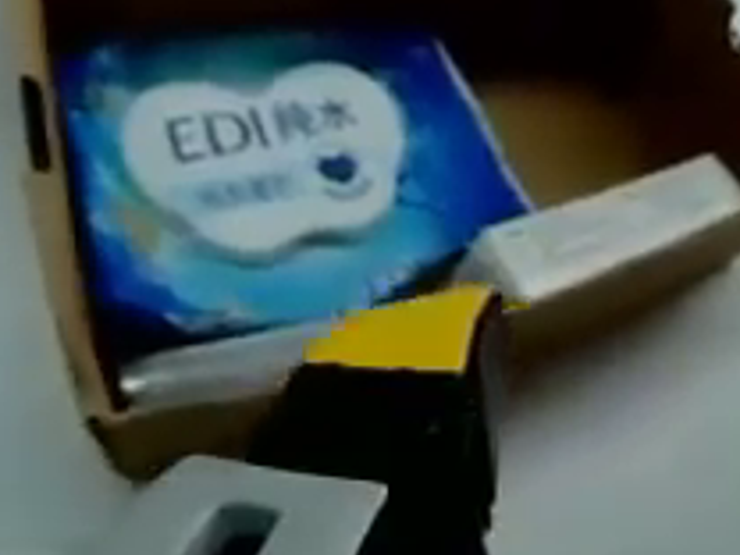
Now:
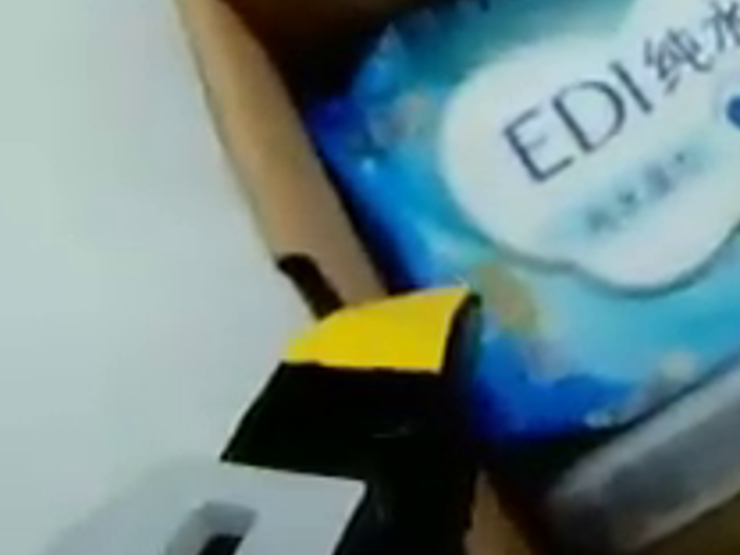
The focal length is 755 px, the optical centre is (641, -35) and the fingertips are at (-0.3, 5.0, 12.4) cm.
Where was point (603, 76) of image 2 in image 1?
[241, 114]
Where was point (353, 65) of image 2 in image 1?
[84, 50]
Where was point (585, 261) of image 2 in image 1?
[193, 220]
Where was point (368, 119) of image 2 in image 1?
[85, 85]
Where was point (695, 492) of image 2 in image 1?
[212, 390]
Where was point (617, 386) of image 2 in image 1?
[191, 305]
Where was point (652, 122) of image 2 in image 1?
[266, 153]
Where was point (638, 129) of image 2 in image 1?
[255, 154]
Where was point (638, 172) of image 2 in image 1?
[246, 179]
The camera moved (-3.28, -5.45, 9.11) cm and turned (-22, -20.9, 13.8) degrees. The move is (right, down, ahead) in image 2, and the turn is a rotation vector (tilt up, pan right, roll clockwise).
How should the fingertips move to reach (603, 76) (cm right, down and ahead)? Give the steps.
In image 1: (241, 114)
Lens distortion: too large to triangulate
Depth: about 19.3 cm
Right of the camera = (x - centre x) * depth / focal length = (603 - 641) * 19.3 / 755 = -1.0 cm
Down from the camera = (y - centre y) * depth / focal length = (76 - (-35)) * 19.3 / 755 = 2.8 cm
Offset = (right, down, depth) - fingertips = (-1.0, 2.8, 19.3) - (-0.3, 5.0, 12.4) = (-0.7, -2.2, 6.9) cm
Would the fingertips close on that exact spot? no
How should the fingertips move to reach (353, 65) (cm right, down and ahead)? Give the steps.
In image 1: (84, 50)
Lens distortion: too large to triangulate
Depth: about 18.3 cm
Right of the camera: about -7.4 cm
Down from the camera: about 2.6 cm
Offset = (right, down, depth) - fingertips = (-7.4, 2.6, 18.3) - (-0.3, 5.0, 12.4) = (-7.1, -2.4, 5.9) cm
Would the fingertips close on that exact spot? no
